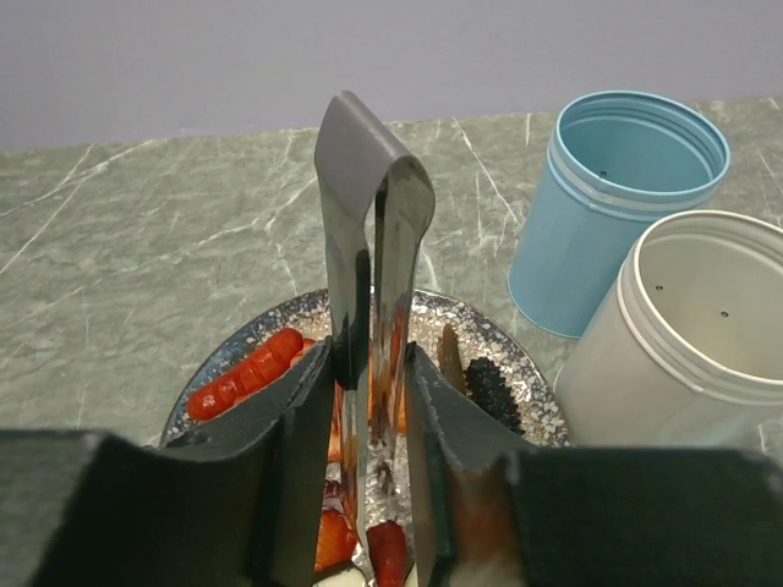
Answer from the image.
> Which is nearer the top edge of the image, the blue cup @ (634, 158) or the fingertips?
The blue cup @ (634, 158).
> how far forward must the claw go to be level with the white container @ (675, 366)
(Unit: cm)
3.7 cm.
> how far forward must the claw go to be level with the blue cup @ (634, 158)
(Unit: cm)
22.6 cm.
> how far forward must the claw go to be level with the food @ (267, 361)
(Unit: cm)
9.8 cm.
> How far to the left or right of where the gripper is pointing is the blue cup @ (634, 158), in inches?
Right 7.3 in.
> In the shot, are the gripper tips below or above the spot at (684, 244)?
Below.
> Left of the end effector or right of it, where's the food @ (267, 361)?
Left.
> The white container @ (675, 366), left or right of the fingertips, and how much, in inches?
Right 5.5 in.
